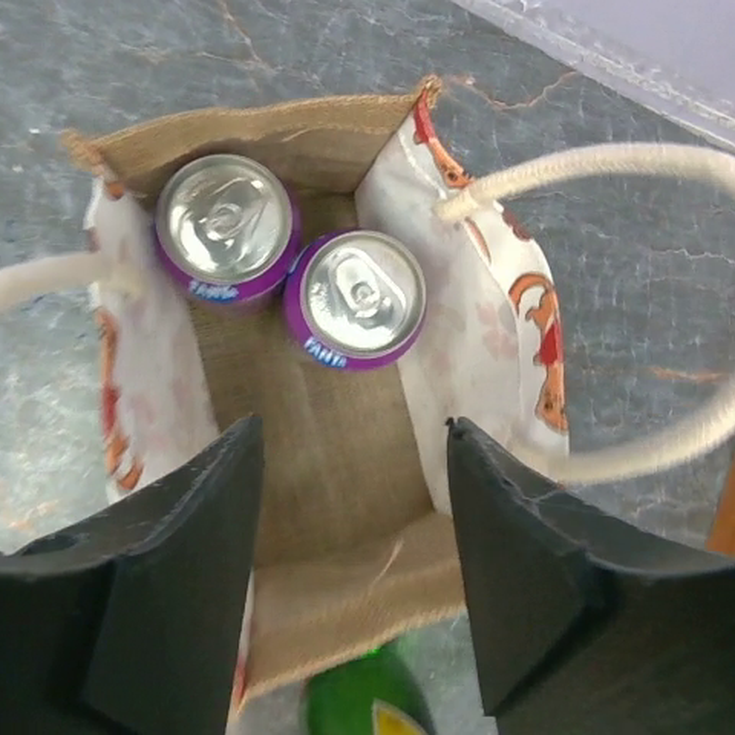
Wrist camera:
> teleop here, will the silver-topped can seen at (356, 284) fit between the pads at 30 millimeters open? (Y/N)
N
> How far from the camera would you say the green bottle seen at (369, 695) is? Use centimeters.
In this image, the depth of the green bottle seen at (369, 695) is roughly 28.3 centimeters.
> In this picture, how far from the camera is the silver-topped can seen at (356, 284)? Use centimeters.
The silver-topped can seen at (356, 284) sits 25.8 centimeters from the camera.
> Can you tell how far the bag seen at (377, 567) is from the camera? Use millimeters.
The camera sees the bag seen at (377, 567) at a depth of 274 millimeters.
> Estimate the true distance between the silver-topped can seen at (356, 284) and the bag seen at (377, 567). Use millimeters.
The distance separating the silver-topped can seen at (356, 284) and the bag seen at (377, 567) is roughly 129 millimeters.
